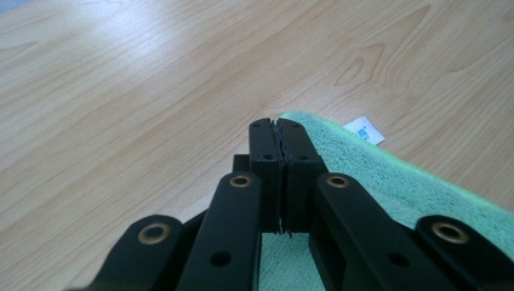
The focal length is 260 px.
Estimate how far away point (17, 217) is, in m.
0.138
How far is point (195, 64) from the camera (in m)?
0.188
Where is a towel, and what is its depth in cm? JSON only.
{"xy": [412, 194], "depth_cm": 14.6}
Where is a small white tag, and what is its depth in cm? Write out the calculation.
Location: (359, 126)
Endpoints: (353, 121), (383, 139)
Size in pixels = √((383 − 353)² + (139 − 121)²) = 35 px
Actual size ≈ 2.2 cm
Distance from the camera = focal length × actual size / size in pixels = 260 × 2.2 / 35 = 16.3 cm
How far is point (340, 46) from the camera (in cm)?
20.1
